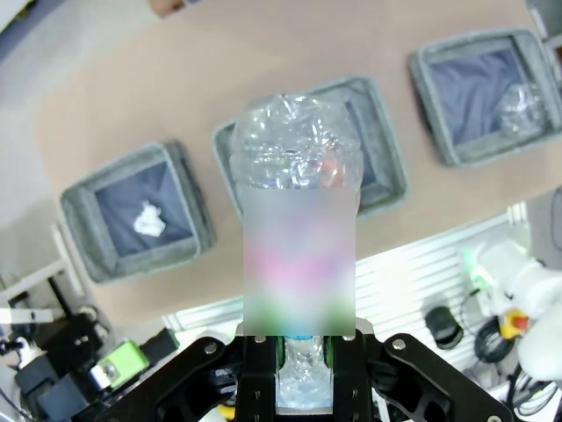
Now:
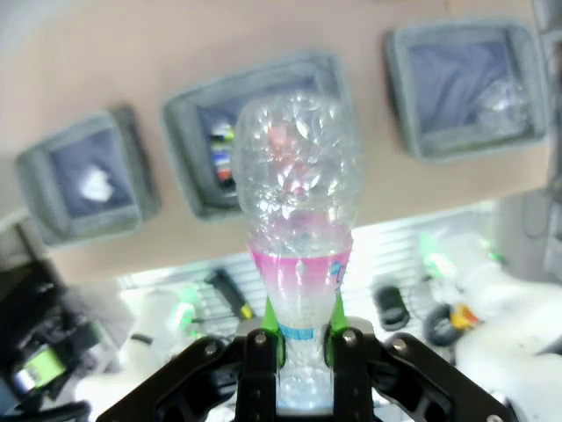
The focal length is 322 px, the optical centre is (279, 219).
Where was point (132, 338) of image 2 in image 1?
hidden
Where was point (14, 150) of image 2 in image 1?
[57, 191]
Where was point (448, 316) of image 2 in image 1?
[498, 329]
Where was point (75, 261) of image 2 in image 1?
[122, 301]
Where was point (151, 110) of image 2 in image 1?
[200, 145]
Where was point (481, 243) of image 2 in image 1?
[521, 248]
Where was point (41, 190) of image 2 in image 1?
[88, 228]
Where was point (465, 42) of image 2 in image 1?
[479, 55]
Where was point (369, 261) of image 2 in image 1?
[417, 282]
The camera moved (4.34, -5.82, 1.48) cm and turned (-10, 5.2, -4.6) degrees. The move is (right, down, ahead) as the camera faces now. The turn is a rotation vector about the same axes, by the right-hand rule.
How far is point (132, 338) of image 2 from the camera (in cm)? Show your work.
Same point in image 1: hidden, so can't triangulate
Depth ~ 68.1 cm
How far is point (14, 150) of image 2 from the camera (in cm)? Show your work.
Same point in image 1: (57, 191)
Lens distortion: too large to triangulate
Depth ~ 56.4 cm
